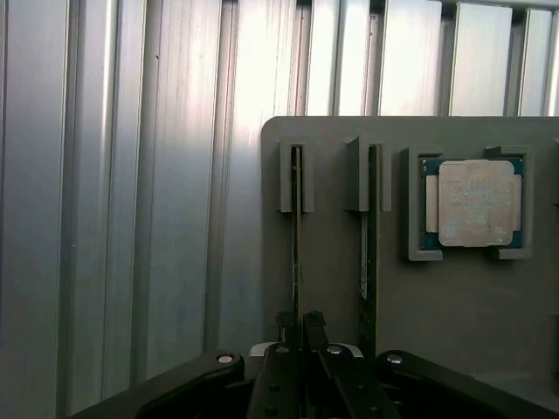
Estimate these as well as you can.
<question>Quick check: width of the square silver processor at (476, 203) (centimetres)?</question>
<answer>4.2 centimetres</answer>
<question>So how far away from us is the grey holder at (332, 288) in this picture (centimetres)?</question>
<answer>18.2 centimetres</answer>
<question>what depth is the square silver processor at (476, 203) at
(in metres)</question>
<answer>0.170 metres</answer>
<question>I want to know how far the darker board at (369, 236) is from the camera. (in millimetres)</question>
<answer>166 millimetres</answer>
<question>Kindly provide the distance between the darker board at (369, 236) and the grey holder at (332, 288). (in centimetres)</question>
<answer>3.6 centimetres</answer>
